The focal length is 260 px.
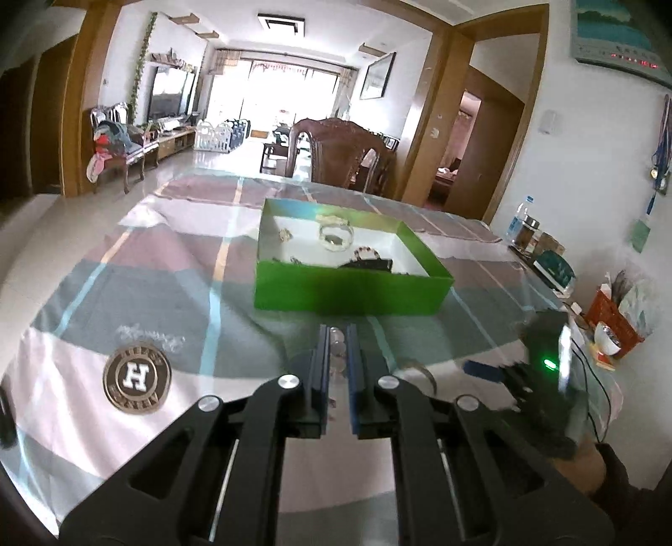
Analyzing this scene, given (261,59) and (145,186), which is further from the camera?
(261,59)

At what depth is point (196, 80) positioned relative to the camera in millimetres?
3732

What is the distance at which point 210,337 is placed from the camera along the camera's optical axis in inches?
9.85

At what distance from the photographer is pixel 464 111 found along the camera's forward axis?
395.2 centimetres

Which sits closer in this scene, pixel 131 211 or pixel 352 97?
pixel 131 211

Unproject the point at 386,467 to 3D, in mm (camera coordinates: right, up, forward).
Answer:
(45, -182, 178)

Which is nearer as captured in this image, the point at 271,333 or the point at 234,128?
the point at 271,333

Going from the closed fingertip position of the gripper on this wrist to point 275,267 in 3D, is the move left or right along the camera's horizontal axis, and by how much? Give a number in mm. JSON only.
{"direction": "left", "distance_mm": 66}

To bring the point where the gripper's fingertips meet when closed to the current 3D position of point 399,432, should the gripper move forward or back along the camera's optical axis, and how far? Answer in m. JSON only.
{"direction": "back", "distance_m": 0.073}

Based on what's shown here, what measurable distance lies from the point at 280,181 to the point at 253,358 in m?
0.627

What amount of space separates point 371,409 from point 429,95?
101.65 inches

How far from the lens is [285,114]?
5038mm

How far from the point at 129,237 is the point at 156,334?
0.235m

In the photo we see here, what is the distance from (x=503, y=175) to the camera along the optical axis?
120.9cm

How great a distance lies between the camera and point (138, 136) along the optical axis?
85.03 inches

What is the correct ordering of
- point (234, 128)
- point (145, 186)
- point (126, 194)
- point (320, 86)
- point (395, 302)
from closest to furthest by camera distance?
point (395, 302) < point (126, 194) < point (145, 186) < point (234, 128) < point (320, 86)

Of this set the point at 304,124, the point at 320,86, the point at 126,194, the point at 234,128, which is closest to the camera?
the point at 304,124

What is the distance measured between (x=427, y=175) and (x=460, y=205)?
120.9cm

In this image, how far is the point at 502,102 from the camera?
2.311 m

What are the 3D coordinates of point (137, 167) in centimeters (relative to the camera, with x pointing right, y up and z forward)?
(-274.0, 135.5, 256.5)

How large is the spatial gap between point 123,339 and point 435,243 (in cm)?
67.5

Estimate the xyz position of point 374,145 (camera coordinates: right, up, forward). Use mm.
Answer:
(170, 552, 1078)

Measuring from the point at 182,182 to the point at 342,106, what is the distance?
578.0 centimetres

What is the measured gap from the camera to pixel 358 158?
3.590 ft

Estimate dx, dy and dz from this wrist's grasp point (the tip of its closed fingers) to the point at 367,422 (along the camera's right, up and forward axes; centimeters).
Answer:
(0.9, -1.0, -6.7)

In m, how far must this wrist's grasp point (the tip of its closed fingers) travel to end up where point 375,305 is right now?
0.219

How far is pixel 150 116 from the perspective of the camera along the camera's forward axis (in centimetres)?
274.1
